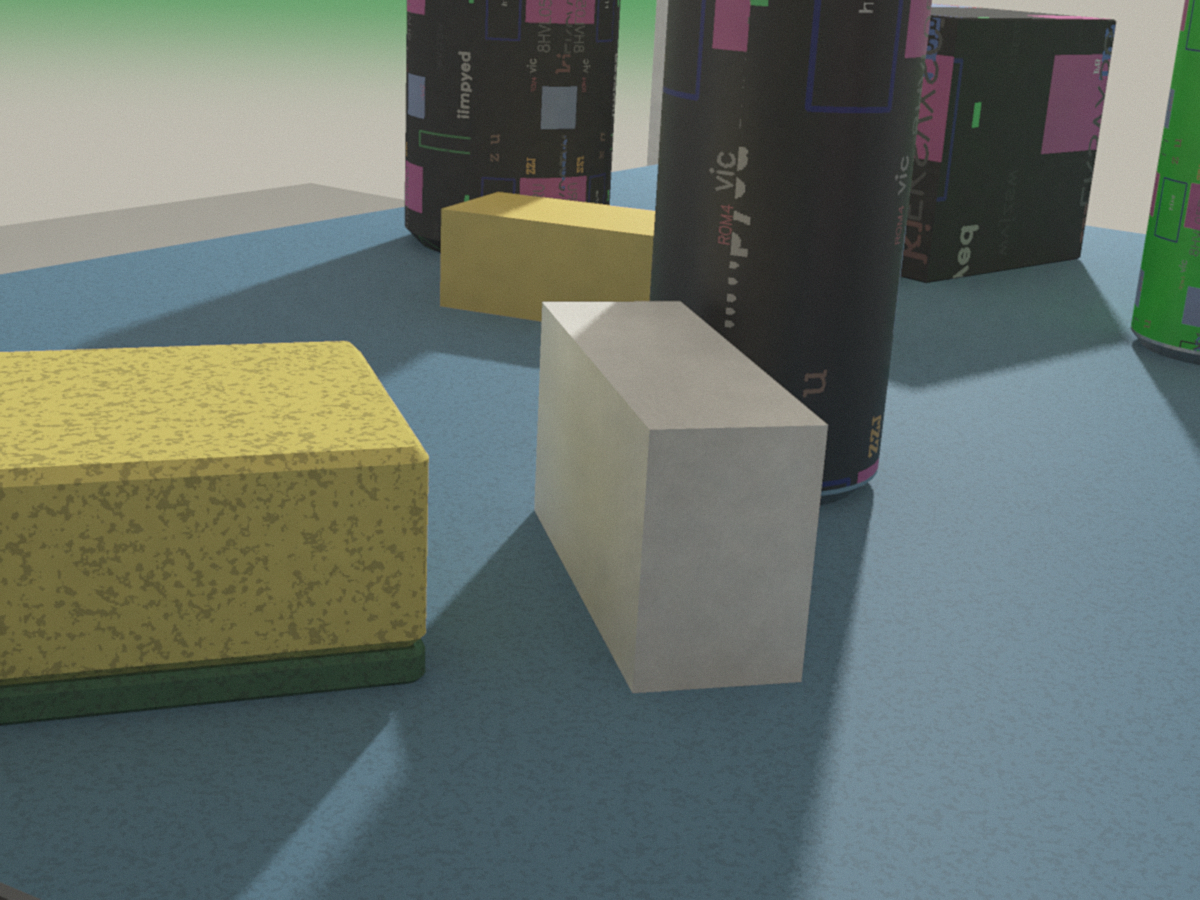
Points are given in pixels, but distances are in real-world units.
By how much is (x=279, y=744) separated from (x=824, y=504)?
14.5 centimetres

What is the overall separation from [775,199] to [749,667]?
10.0cm

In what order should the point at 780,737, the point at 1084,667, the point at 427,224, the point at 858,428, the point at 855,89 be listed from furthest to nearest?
the point at 427,224, the point at 858,428, the point at 855,89, the point at 1084,667, the point at 780,737

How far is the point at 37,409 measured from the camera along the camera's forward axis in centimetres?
23.7

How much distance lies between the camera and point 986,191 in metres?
0.555

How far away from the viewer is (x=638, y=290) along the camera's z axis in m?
0.452

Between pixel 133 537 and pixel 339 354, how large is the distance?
0.067 metres

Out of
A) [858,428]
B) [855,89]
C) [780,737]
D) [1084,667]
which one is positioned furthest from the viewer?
[858,428]

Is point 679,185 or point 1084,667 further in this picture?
point 679,185

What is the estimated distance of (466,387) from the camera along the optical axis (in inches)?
15.62

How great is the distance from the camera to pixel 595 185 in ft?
1.808

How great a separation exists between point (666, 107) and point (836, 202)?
0.135ft

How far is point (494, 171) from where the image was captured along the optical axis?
1.745 ft

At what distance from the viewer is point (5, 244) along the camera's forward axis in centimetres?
491.3

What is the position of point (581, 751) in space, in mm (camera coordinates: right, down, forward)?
(-3, 44, 224)

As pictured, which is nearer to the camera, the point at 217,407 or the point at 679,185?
the point at 217,407

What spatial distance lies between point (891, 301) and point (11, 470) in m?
0.181

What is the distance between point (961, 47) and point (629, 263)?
0.522ft

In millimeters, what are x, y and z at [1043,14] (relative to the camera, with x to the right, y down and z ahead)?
(169, -166, 585)

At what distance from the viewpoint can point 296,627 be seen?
23.1 centimetres

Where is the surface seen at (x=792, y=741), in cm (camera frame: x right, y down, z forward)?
(2.9, 4.4, 23.0)

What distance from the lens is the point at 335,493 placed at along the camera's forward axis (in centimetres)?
22.6

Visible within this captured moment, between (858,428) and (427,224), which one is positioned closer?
(858,428)
